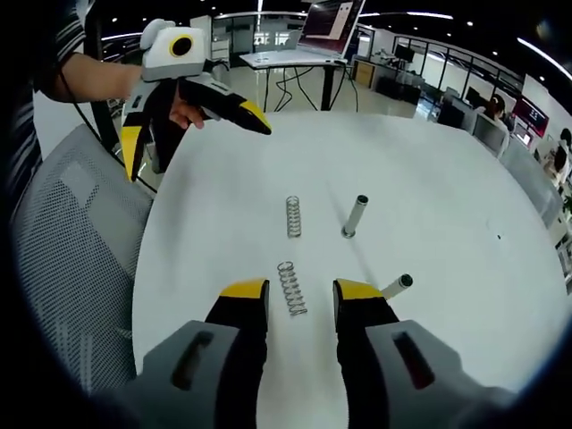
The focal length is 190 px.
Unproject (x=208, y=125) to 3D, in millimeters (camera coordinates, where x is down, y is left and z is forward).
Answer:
(-213, 228, 436)

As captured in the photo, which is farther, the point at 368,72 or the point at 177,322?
the point at 368,72

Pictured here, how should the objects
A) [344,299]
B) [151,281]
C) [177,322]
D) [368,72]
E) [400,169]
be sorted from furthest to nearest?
[368,72]
[400,169]
[151,281]
[177,322]
[344,299]

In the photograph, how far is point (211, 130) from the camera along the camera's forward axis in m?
0.411

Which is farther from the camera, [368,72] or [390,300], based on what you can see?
[368,72]

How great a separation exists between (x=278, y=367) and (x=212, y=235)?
0.528ft

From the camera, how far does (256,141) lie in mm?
372

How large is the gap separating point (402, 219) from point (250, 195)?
223mm

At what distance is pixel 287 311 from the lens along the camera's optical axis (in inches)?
6.09

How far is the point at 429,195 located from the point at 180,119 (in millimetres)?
431

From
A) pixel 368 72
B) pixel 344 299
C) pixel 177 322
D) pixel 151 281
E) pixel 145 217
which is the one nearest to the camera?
pixel 344 299

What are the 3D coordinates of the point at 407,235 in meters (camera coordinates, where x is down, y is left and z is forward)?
(0.041, -0.156, 0.226)

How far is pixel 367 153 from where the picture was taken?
14.67 inches

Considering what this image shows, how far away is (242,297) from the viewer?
3.47 inches

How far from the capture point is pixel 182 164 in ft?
1.009

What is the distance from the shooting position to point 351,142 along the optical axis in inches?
15.76

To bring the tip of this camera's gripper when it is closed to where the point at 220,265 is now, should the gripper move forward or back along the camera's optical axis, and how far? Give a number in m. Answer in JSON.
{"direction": "forward", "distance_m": 0.057}

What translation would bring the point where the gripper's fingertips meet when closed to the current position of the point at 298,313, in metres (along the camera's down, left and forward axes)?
(0.037, 0.000, 0.028)

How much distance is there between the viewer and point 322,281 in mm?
179

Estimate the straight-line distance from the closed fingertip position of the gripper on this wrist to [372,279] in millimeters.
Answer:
99

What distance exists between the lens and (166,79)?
0.461 ft

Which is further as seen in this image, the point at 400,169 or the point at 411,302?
the point at 400,169

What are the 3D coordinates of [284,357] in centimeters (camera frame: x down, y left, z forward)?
(12.9, 0.8, 12.3)

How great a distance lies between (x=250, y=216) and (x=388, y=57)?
5.477 metres

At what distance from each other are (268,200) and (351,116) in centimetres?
42.7

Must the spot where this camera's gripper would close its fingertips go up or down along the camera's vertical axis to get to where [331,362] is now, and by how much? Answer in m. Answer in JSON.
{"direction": "down", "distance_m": 0.074}

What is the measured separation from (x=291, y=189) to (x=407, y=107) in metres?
4.571
